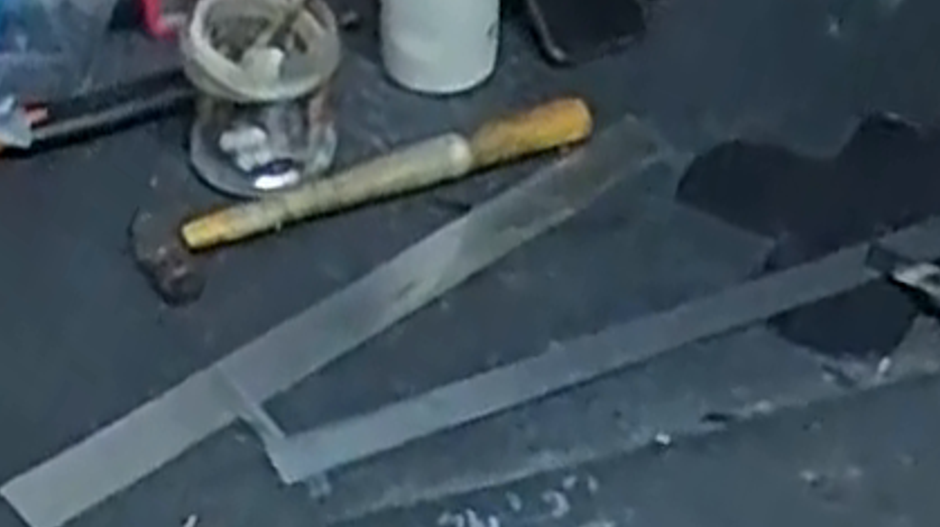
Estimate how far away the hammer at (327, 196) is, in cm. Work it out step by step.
Edges: (134, 258), (593, 131)
Real span parallel to the image plane ≈ 29.5 cm
Span in the image = √((593 − 134)² + (258 − 131)²) = 476 px
Focal length ≈ 1570 px
Depth = focal length × real span ÷ span in the image = 1570 × 29.5 ÷ 476 = 97.3 cm
